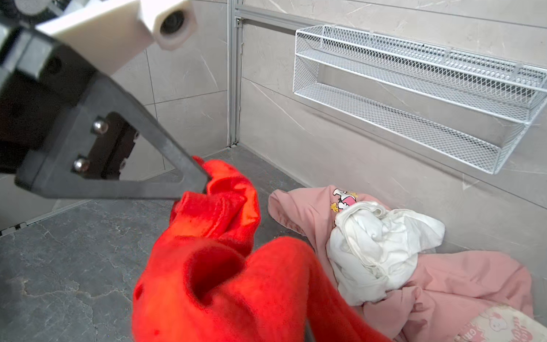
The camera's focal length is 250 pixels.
camera depth of the point at [102, 318] - 433 millimeters
farther target (the point at [517, 254], the point at [101, 114]) - the point at [517, 254]
measured depth of the point at [506, 335] - 404 millimeters
distant one of the point at [7, 320], the point at [72, 218] - the point at [72, 218]
est. distance the point at [102, 318] to the point at [101, 114] - 447 millimeters
the point at [455, 226] z distance from camera - 523 millimeters
